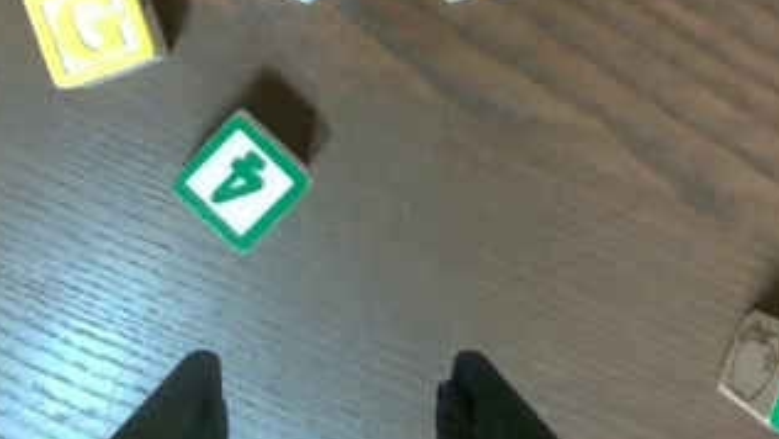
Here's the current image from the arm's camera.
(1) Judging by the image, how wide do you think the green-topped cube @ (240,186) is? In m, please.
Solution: About 0.029 m.
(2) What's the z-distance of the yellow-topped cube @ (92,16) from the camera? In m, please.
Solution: Approximately 0.227 m.
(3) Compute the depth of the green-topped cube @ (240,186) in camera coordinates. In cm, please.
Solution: Estimated at 23.2 cm.
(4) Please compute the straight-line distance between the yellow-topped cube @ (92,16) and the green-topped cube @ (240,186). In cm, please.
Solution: About 6.4 cm.
